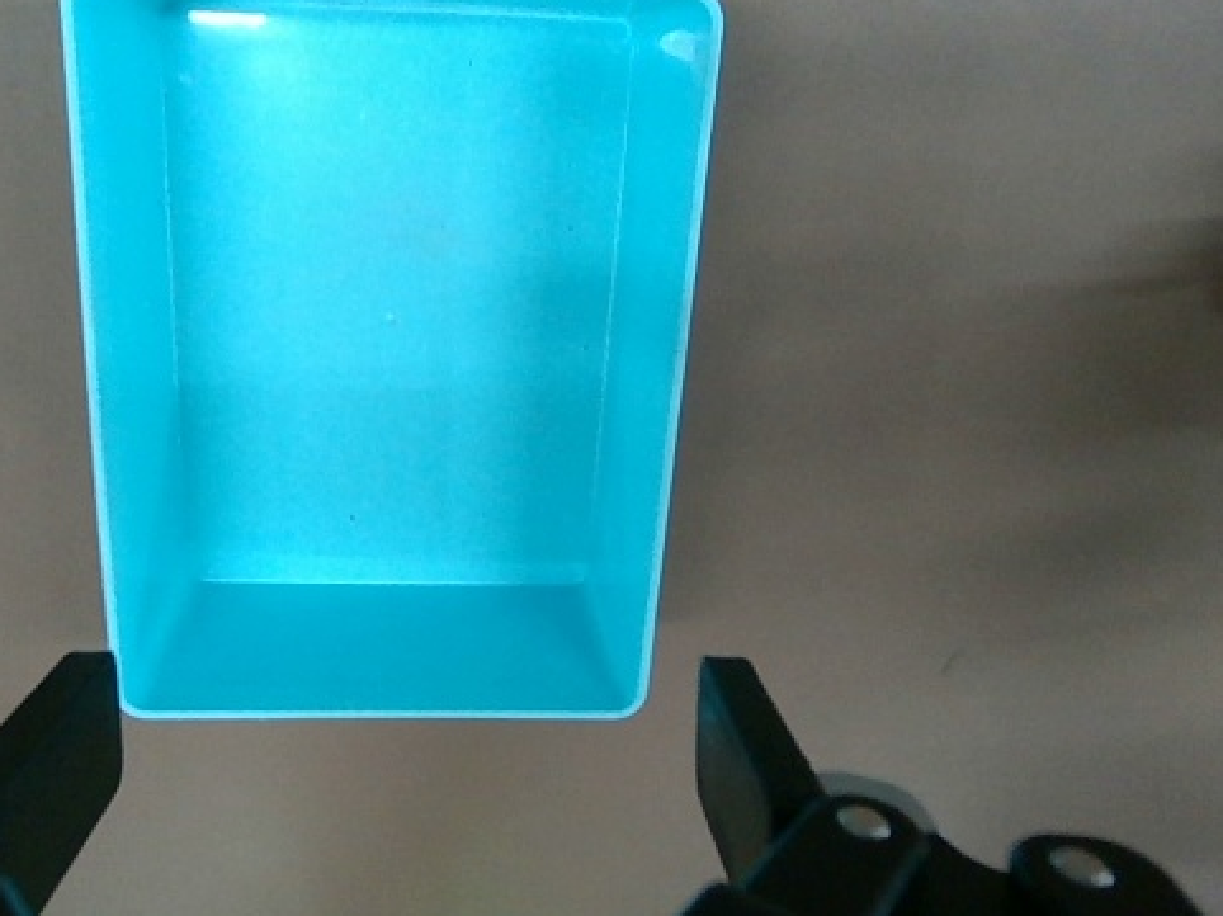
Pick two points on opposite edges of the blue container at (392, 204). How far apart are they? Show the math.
Real size ≈ 24.5 cm
Opposite edges: (87, 338), (686, 338)
Apparent size = 686 - 87 = 599 px
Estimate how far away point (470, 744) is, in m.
0.58
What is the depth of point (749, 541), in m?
0.55
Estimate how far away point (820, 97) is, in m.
0.48
